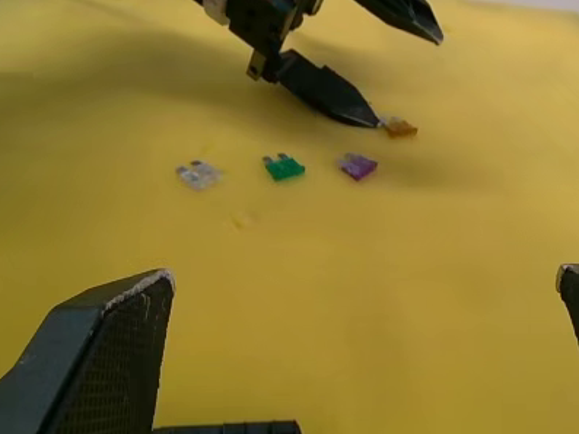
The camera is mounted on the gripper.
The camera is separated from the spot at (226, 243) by 27.4 centimeters.
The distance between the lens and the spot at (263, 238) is 28.0 centimeters.
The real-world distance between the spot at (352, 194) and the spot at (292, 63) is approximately 11.3 centimeters.
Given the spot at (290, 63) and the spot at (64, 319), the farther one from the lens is the spot at (290, 63).
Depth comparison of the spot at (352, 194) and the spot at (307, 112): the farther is the spot at (307, 112).
